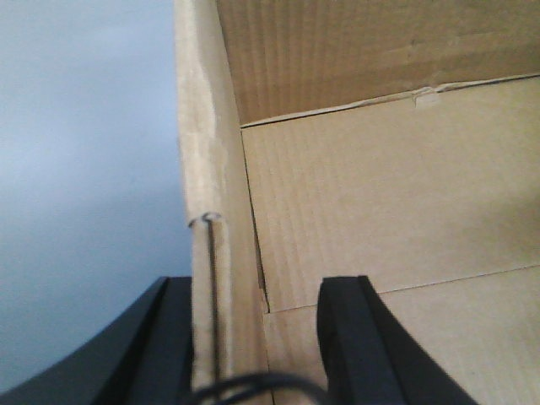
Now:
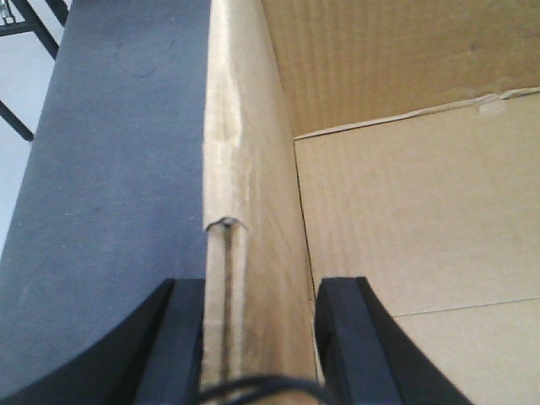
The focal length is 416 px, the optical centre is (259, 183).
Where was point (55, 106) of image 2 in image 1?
out of view
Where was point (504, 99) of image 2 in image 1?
[438, 92]
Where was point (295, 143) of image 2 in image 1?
[242, 130]
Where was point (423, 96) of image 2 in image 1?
[365, 87]
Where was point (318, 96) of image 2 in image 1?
[266, 84]
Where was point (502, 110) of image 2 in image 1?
[435, 102]
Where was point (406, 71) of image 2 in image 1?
[351, 62]
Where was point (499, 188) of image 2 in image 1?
[432, 176]
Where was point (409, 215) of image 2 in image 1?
[352, 202]
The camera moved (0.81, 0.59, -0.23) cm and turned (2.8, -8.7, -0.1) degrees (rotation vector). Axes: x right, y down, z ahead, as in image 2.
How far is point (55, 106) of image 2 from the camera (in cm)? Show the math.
Same point in image 1: out of view, so can't triangulate
Depth ≈ 67.9 cm
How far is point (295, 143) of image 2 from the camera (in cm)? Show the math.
Same point in image 1: (242, 130)
Lens distortion: small
Corrected for the turn = (242, 130) rotated by (-2.8, 8.7, 0.1) degrees = (305, 150)
Parallax in x = 305 - 295 = 10 px
Pixels from centre = 305 - 259 = 46 px
Depth = (focal length * move right - pixels from centre * move ahead) / parallax = (416 * 0.81 - 46 * (-0.23)) / 10 = (336.96 - (-10.58)) / 10 = 347.54 / 10 = 34.8 cm
